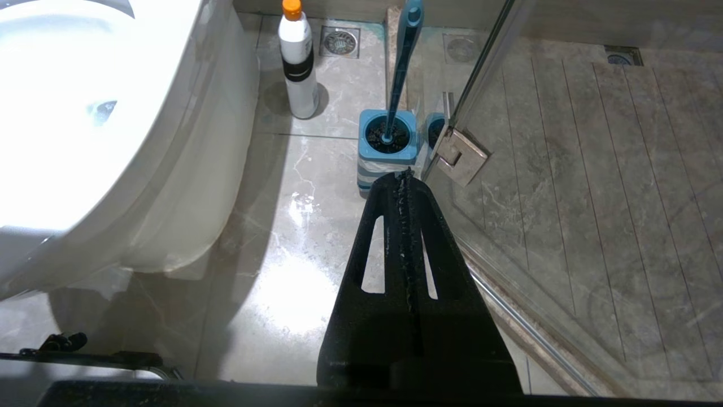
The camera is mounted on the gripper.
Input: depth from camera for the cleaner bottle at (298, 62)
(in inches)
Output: 26.6 inches
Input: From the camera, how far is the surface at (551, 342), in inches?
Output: 25.3 inches
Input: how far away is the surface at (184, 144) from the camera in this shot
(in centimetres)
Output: 45.7 centimetres
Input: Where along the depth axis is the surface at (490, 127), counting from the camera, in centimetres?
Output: 41.1 centimetres
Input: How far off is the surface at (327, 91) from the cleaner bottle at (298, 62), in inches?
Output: 7.7 inches
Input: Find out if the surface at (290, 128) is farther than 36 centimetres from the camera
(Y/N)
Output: Y
